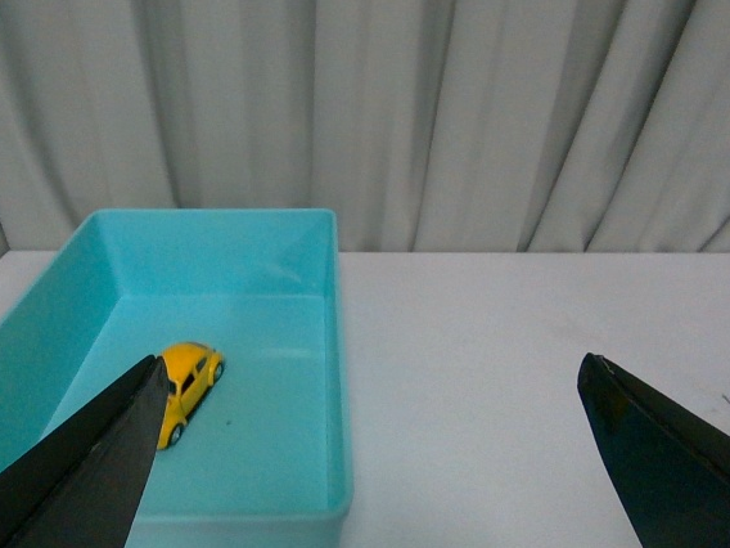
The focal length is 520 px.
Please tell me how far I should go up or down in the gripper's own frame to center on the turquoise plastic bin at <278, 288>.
9.4 in down
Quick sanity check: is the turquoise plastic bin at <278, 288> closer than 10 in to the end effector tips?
no
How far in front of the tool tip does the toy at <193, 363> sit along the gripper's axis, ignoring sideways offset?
8.5 in
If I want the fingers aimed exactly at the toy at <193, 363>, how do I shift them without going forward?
4.1 in to the left; 7.7 in down
